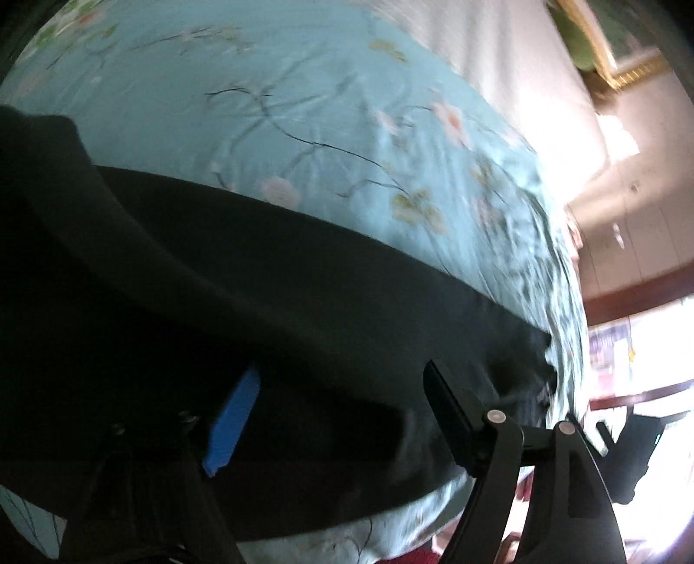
Camera-to-light blue floral bedspread at (x=303, y=95) range in m? Format: JSON -> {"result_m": 0.207}
Range to the spot at pixel (x=285, y=322) in m? Format: JSON -> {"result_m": 0.146}
Depth estimate for the spot at pixel (x=457, y=137), please. (Unit: m) Format: JSON -> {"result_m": 0.342}
Work out how far the spot at pixel (x=354, y=319) is from the camera's viewpoint. (Unit: m) Format: JSON -> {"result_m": 0.174}
Who's closer to the camera, the spot at pixel (x=220, y=312) or the spot at pixel (x=274, y=304)? Format: JSON -> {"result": "spot at pixel (x=220, y=312)"}
Am I right that the spot at pixel (x=348, y=189) is closer to the camera than the spot at pixel (x=285, y=357), or not? Format: JSON -> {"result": false}
What's the 3D distance the spot at pixel (x=285, y=322) to the light blue floral bedspread at (x=303, y=95) in m? Format: JSON -> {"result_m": 0.214}
